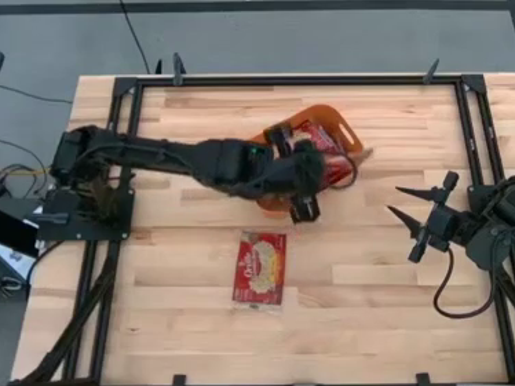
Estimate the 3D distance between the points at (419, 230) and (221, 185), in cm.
39.6
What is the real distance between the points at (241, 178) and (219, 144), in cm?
6.1
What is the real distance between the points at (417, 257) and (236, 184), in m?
0.375
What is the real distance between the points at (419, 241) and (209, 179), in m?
0.425
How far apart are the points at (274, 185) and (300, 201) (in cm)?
13.4
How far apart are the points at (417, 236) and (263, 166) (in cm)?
34.7
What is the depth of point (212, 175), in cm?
63.0
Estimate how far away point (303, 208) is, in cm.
77.0
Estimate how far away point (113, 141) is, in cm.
64.0
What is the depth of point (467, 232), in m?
0.775
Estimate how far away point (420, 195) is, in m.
0.820
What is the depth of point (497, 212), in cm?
76.5
